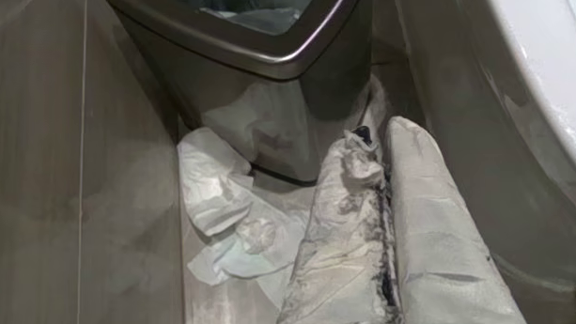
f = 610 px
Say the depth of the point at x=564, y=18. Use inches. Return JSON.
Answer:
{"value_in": 14.7}
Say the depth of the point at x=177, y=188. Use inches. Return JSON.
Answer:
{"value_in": 33.4}
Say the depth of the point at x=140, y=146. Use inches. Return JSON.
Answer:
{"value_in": 28.3}
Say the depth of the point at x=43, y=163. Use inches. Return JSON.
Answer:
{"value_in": 19.1}
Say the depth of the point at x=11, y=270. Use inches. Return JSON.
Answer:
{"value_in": 16.6}
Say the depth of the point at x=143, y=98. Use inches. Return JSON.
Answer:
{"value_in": 29.6}
